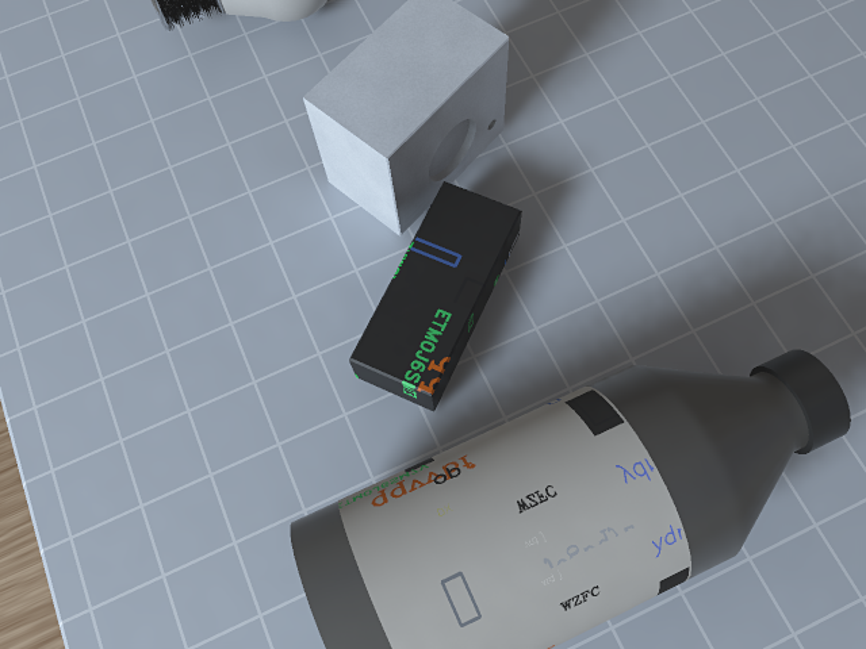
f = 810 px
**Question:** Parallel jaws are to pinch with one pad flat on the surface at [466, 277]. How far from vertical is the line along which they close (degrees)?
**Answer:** Roughly 0 deg

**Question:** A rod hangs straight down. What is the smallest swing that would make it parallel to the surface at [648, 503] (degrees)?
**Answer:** Roughly 71 deg

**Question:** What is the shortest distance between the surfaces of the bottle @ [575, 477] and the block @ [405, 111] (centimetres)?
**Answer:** Roughly 9 centimeters

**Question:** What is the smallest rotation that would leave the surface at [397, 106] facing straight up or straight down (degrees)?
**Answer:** Roughly 0 deg

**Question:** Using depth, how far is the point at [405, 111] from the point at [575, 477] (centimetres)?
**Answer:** Roughly 13 centimeters

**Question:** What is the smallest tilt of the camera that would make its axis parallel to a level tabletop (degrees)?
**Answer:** Roughly 68 deg

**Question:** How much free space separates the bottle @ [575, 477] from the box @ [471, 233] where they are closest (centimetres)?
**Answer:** Roughly 2 centimeters

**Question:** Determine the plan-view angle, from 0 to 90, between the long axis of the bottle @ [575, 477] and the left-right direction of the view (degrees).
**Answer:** Roughly 25 deg

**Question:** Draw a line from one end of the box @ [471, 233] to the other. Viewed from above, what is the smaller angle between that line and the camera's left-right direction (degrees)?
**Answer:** Roughly 65 deg

